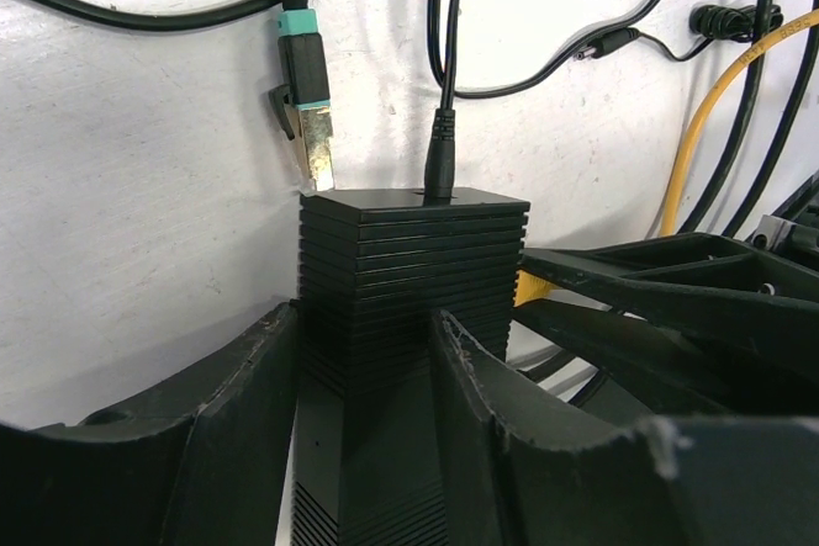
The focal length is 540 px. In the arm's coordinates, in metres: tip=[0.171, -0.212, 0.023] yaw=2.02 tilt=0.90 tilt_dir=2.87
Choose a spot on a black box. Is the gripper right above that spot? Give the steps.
Black box: at (406, 255)
Going straight down, the gripper lands at: (364, 317)
Gap right in the image ≈ 0.006 m
Gap up in the image ≈ 0.019 m
Image right, in the arm's axes = (cos(yaw), sin(yaw)) = (cos(2.02), sin(2.02)) = (-0.434, 0.901)
Image up, in the arm's axes = (-sin(yaw), cos(yaw)) = (-0.901, -0.434)
Move = gap right × image right + gap up × image up = 0.006 × (-0.434, 0.901) + 0.019 × (-0.901, -0.434) = (-0.020, -0.003) m
Target = tip + move = (0.171, -0.212) + (-0.020, -0.003) = (0.151, -0.215) m
Distance to move = √((-0.020)² + (-0.003)²) = 0.02022 m
Lined up (within 0.02 m)? 0.02022 ≥ 0.02, so no
